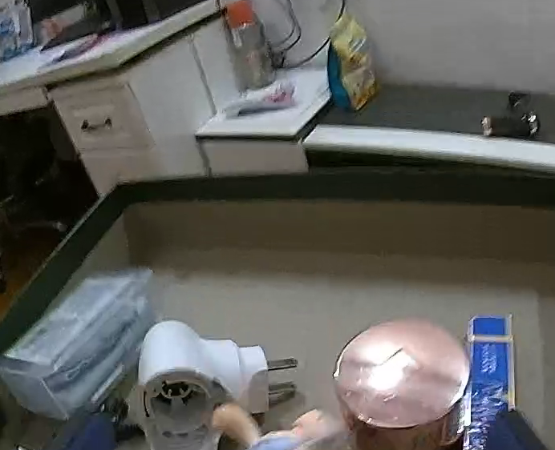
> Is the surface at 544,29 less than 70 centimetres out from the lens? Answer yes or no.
no
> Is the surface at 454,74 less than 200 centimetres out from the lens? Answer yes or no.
yes
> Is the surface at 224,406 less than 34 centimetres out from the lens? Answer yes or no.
yes
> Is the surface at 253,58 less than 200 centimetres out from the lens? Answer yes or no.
yes
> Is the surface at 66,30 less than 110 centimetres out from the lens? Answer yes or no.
no
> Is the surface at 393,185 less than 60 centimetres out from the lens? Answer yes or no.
yes
